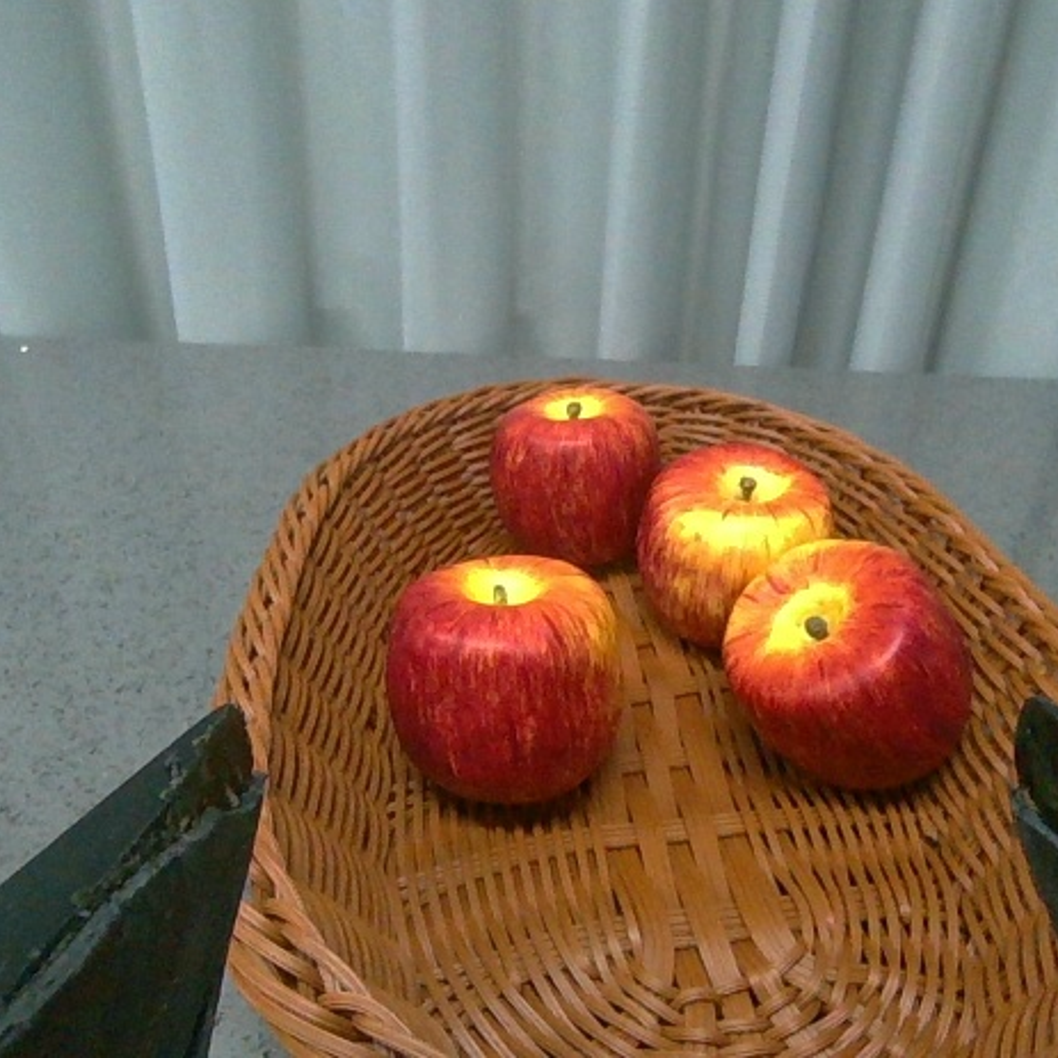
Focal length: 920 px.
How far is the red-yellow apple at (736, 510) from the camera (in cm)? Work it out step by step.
Physical size ≈ 7.3 cm
Edges: (649, 599), (789, 457)
Apparent size = √((789 - 649)² + (599 - 457)²) = 199 px
Distance from the camera = focal length · physical size / apparent size = 920 · 7.3 / 199 = 33.7 cm
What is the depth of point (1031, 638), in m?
0.269
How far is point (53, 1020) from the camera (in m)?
0.063
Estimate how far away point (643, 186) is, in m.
0.600
